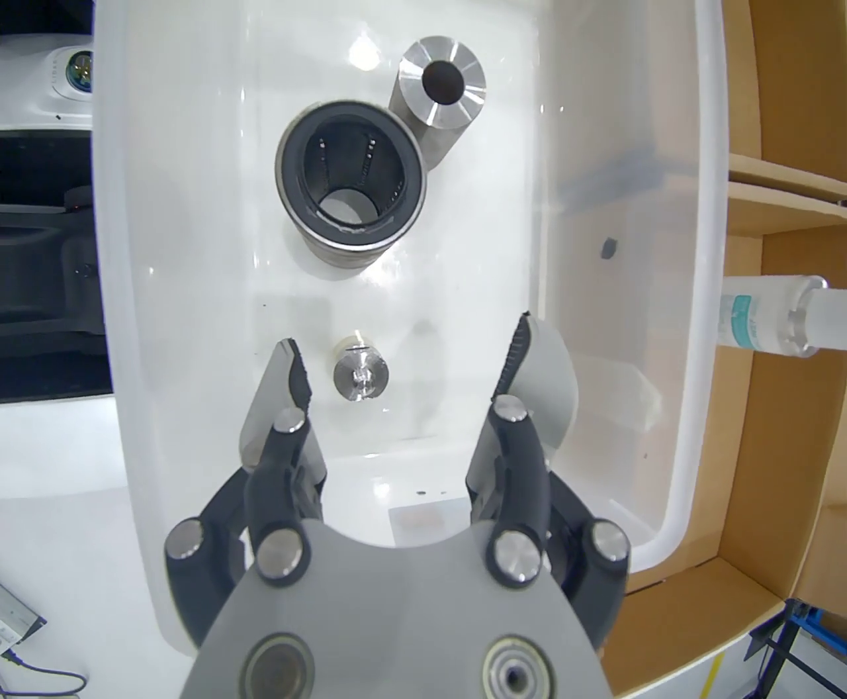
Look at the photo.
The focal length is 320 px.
1. I'd like to know the width of the bearing sleeve at 351,181.
A) 7.6 cm
B) 5.1 cm
B
2. Is the steel bushing at 443,87 or is the bearing sleeve at 351,181 the farther one from the camera?
A) the bearing sleeve
B) the steel bushing
A
